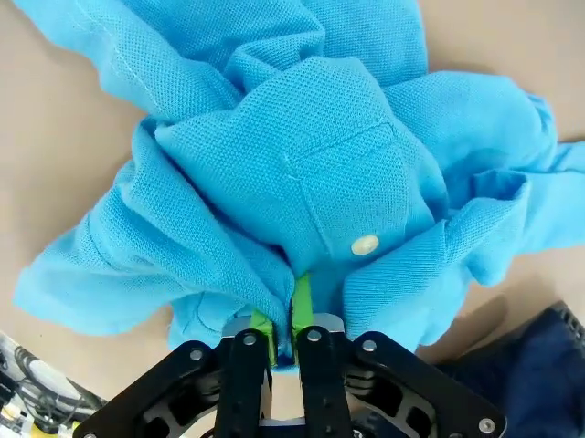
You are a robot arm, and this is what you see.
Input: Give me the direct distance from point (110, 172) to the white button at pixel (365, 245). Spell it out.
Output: thirteen centimetres
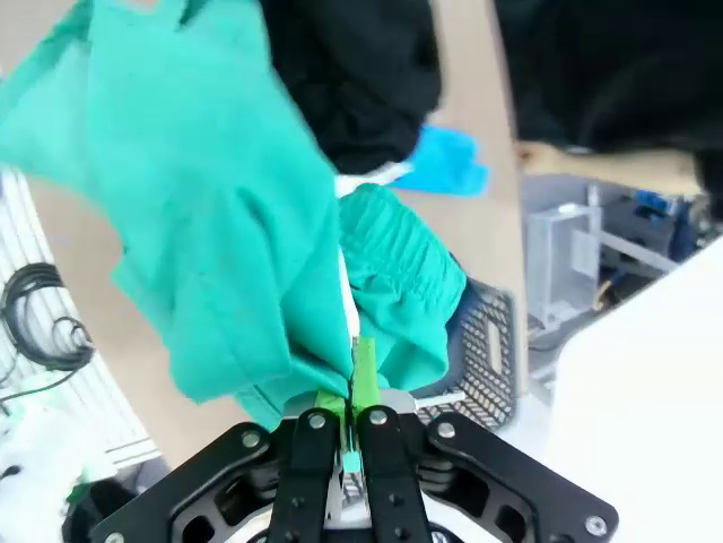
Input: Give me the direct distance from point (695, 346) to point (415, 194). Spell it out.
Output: one hundred three centimetres
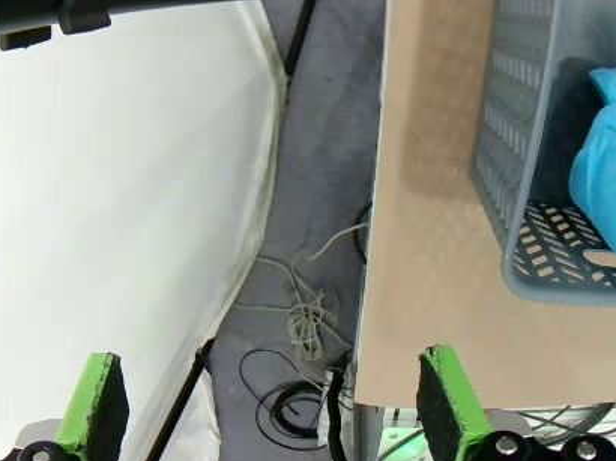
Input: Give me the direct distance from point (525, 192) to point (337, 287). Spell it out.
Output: one hundred eighteen centimetres
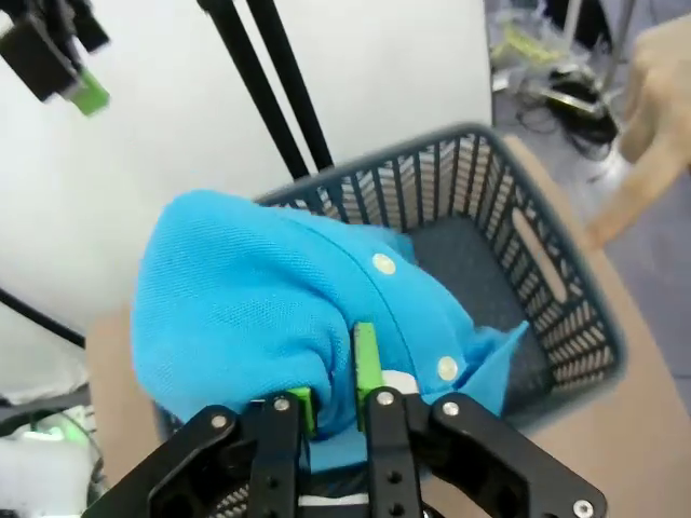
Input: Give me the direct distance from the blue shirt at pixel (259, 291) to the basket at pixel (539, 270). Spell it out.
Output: twenty-three centimetres
